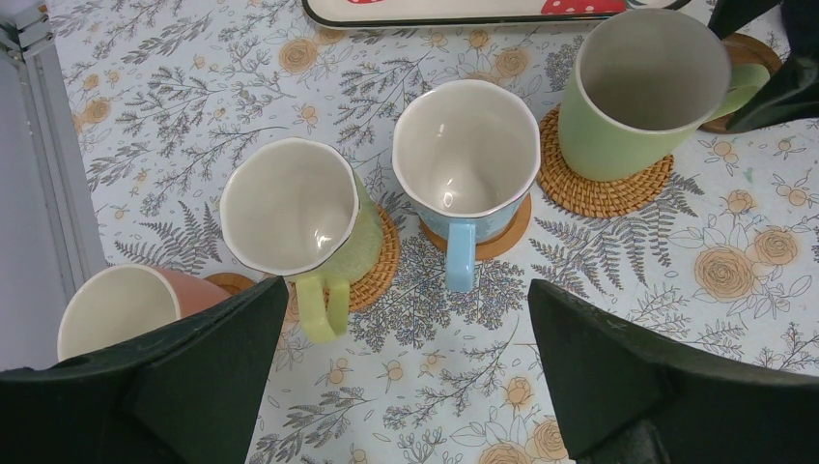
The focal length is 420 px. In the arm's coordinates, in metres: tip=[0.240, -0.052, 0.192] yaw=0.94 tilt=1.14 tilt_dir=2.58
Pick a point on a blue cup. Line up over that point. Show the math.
Blue cup: at (464, 159)
Going straight down, the gripper lands at: (445, 321)
Gap right in the image ≈ 0.019 m
Gap up in the image ≈ 0.118 m
Image right, in the arm's axes = (cos(yaw), sin(yaw)) = (cos(0.94), sin(0.94)) = (0.590, 0.808)
Image up, in the arm's axes = (-sin(yaw), cos(yaw)) = (-0.808, 0.590)
Move = gap right × image right + gap up × image up = 0.019 × (0.590, 0.808) + 0.118 × (-0.808, 0.590) = (-0.084, 0.085) m
Goal = tip + move = (0.240, -0.052) + (-0.084, 0.085) = (0.156, 0.033) m
Distance to move = √((-0.084)² + 0.085²) = 0.120 m
Lined up to begin with (within 0.02 m)? 0.120 ≥ 0.02, so no
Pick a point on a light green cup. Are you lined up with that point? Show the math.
Light green cup: at (290, 208)
Going straight down, the gripper lands at: (445, 321)
Gap right in the image ≈ -0.105 m
Gap up in the image ≈ 0.077 m
Image right, in the arm's axes = (cos(yaw), sin(yaw)) = (cos(0.94), sin(0.94)) = (0.590, 0.808)
Image up, in the arm's axes = (-sin(yaw), cos(yaw)) = (-0.808, 0.590)
Move = gap right × image right + gap up × image up = -0.105 × (0.590, 0.808) + 0.077 × (-0.808, 0.590) = (-0.124, -0.039) m
Goal = tip + move = (0.240, -0.052) + (-0.124, -0.039) = (0.116, -0.091) m
Distance to move = √((-0.124)² + (-0.039)²) = 0.130 m
Lined up (within 0.02 m)? 0.130 ≥ 0.02, so no
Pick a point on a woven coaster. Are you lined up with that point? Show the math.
Woven coaster: at (604, 188)
Going straight down, the gripper lands at: (445, 321)
Gap right in the image ≈ 0.127 m
Gap up in the image ≈ 0.100 m
Image right, in the arm's axes = (cos(yaw), sin(yaw)) = (cos(0.94), sin(0.94)) = (0.590, 0.808)
Image up, in the arm's axes = (-sin(yaw), cos(yaw)) = (-0.808, 0.590)
Move = gap right × image right + gap up × image up = 0.127 × (0.590, 0.808) + 0.100 × (-0.808, 0.590) = (-0.006, 0.162) m
Goal = tip + move = (0.240, -0.052) + (-0.006, 0.162) = (0.234, 0.110) m
Distance to move = √((-0.006)² + 0.162²) = 0.162 m
Lined up (within 0.02 m)? 0.162 ≥ 0.02, so no
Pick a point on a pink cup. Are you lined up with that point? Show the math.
Pink cup: at (116, 304)
Going straight down, the gripper lands at: (445, 321)
Gap right in the image ≈ -0.210 m
Gap up in the image ≈ 0.005 m
Image right, in the arm's axes = (cos(yaw), sin(yaw)) = (cos(0.94), sin(0.94)) = (0.590, 0.808)
Image up, in the arm's axes = (-sin(yaw), cos(yaw)) = (-0.808, 0.590)
Move = gap right × image right + gap up × image up = -0.210 × (0.590, 0.808) + 0.005 × (-0.808, 0.590) = (-0.128, -0.167) m
Goal = tip + move = (0.240, -0.052) + (-0.128, -0.167) = (0.112, -0.219) m
Distance to move = √((-0.128)² + (-0.167)²) = 0.210 m
Lined up (within 0.02 m)? 0.210 ≥ 0.02, so no
